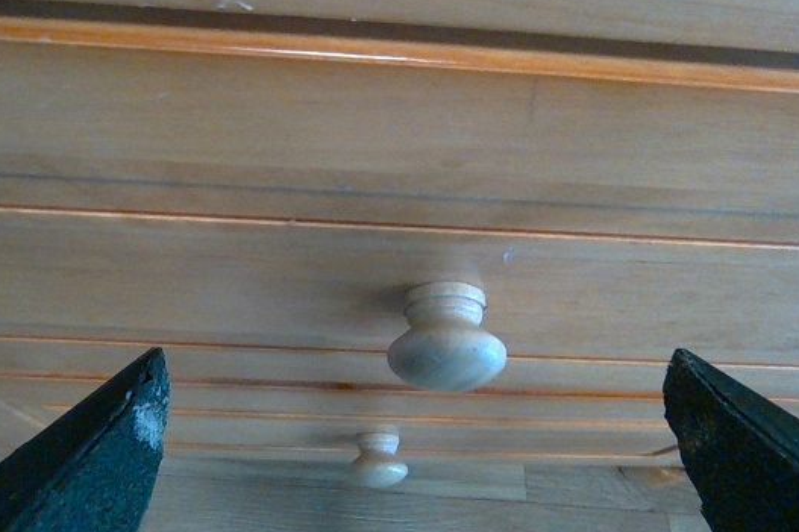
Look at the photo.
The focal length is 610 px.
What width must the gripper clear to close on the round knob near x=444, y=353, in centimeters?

Just about 1.9 cm.

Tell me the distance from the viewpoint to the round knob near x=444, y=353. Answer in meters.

0.118 m or so.

